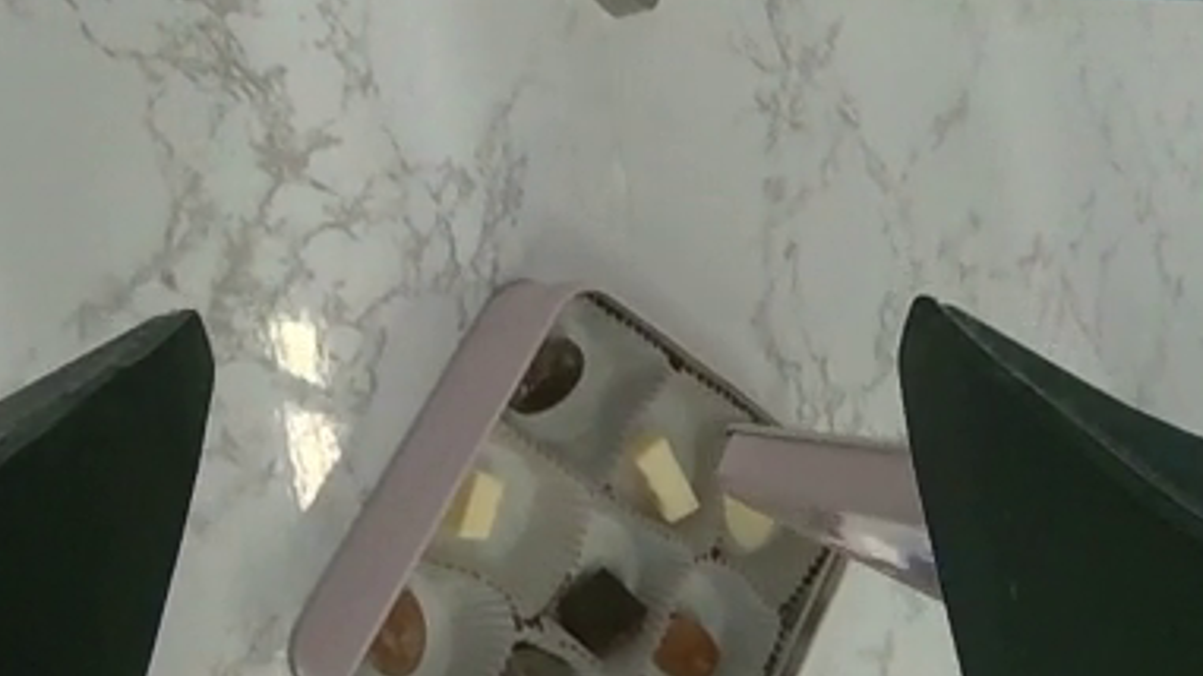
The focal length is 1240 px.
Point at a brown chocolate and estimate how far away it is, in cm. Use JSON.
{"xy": [601, 614], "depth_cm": 49.9}
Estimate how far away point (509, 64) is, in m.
0.523
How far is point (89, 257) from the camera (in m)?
0.437
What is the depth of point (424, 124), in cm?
50.3
